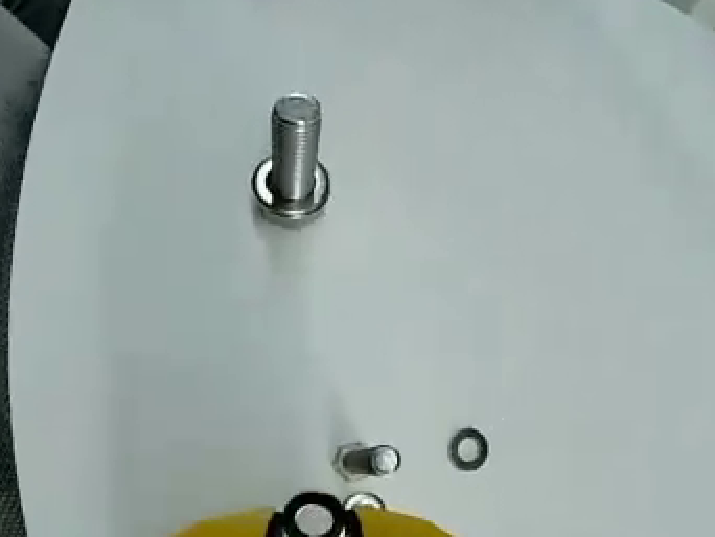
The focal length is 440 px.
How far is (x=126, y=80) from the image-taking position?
24.8cm

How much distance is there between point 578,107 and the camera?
0.310 m

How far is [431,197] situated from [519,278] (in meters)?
0.064

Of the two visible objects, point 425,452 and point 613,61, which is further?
point 613,61

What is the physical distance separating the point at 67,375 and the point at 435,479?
17.3 cm

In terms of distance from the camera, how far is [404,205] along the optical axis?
0.232 m

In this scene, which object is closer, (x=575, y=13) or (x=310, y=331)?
(x=310, y=331)

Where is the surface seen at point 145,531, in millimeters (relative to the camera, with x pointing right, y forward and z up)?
(-86, 144, -109)

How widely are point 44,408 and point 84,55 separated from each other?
0.844 ft

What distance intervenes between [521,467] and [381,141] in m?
0.189

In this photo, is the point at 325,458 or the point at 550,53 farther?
the point at 550,53

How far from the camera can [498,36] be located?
0.334 metres

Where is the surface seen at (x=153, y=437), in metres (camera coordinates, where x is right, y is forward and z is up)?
(-0.085, 0.162, -0.071)

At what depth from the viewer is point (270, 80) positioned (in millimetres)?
261

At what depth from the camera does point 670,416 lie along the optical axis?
0.210 meters

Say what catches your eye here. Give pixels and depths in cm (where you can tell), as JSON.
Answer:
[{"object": "threaded stud", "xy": [293, 153], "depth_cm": 17.5}, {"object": "washer", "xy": [314, 521]}, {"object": "table", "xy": [603, 197], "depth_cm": 26.9}]

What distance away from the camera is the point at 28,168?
0.683 ft

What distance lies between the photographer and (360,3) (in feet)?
1.052
